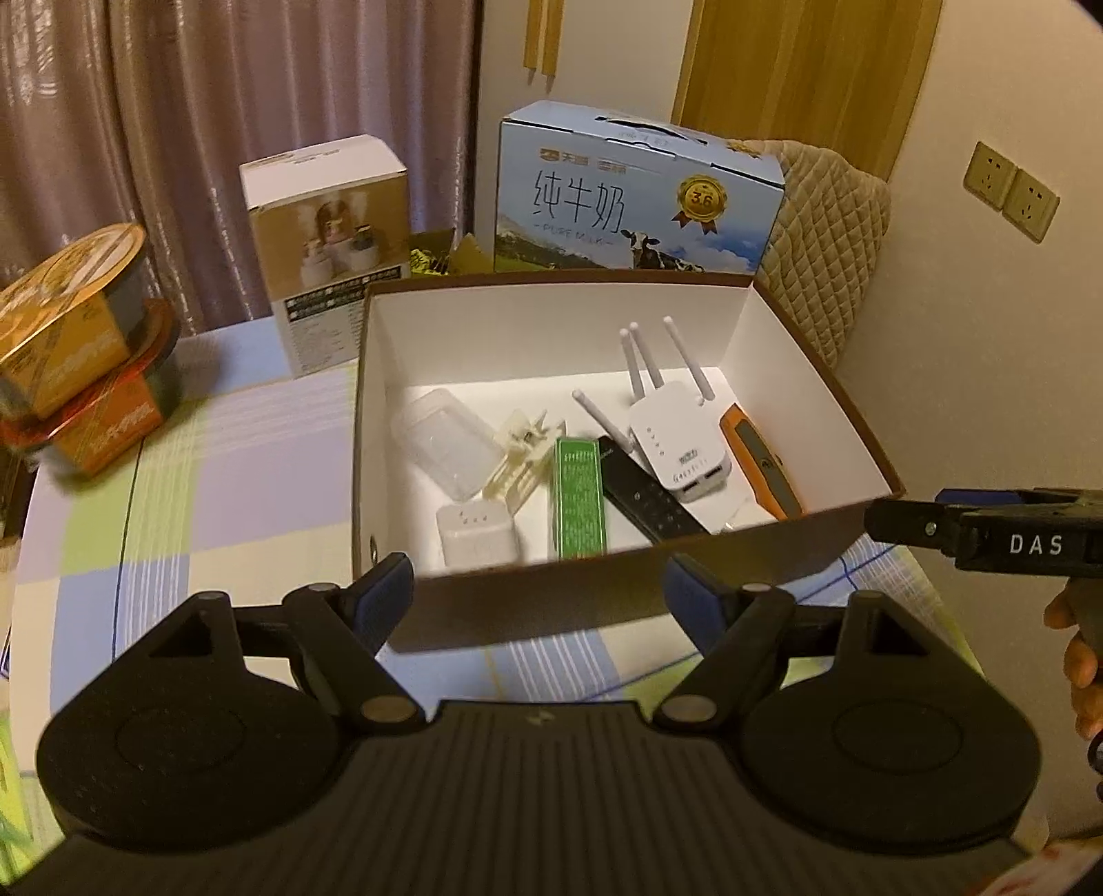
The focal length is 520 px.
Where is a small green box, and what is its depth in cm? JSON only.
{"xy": [576, 527], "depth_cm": 34.4}
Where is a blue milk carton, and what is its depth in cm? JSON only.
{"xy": [595, 188], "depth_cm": 42.2}
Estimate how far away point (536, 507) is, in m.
0.389
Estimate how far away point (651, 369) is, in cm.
42.6
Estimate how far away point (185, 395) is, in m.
0.417
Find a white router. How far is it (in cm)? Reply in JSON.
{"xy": [675, 437], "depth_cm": 39.3}
